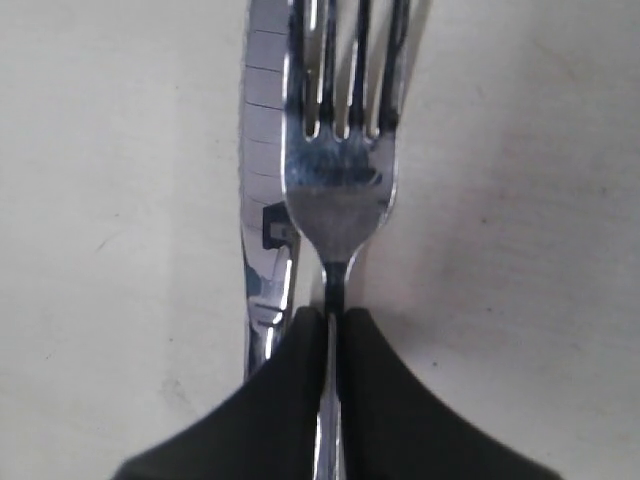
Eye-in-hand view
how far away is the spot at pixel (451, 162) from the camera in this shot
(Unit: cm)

10.6

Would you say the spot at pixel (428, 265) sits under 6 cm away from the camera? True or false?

False

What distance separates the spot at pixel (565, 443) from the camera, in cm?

11.5

